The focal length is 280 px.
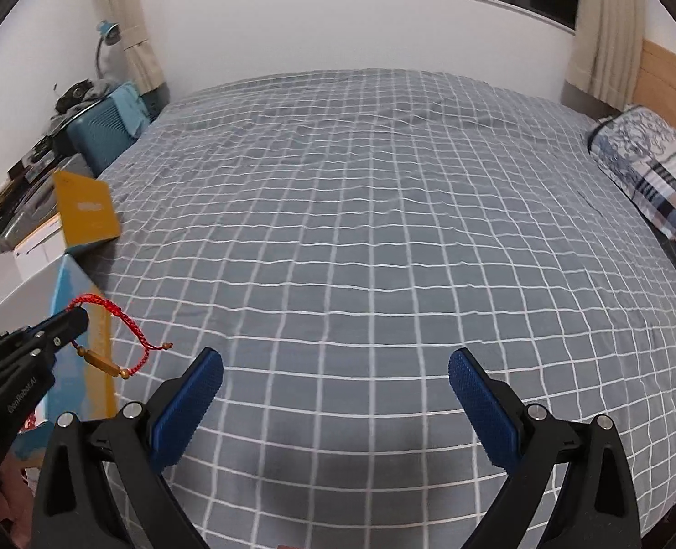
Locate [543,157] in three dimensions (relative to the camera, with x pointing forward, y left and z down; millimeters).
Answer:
(548, -541, -311)

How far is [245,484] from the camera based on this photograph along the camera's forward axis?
0.194 m

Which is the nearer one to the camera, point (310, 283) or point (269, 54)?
point (310, 283)

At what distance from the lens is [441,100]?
67.9 cm

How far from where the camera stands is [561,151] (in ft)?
1.880

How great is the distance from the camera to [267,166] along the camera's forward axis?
1.815 ft

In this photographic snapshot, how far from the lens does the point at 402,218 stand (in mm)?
402

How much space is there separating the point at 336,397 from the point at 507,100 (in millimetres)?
1022

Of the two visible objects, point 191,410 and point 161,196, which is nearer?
point 191,410

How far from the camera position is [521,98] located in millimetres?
718

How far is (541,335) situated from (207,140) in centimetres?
87.4

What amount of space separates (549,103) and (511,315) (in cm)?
102.7

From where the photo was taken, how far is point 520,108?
2.222 feet

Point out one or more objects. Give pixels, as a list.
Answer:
- gold tube bead (101, 363)

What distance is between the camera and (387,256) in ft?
1.154

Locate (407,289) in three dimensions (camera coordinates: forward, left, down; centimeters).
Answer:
(31.7, -7.9, 1.8)

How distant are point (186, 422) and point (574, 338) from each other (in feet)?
1.267

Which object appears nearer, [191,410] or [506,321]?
[191,410]
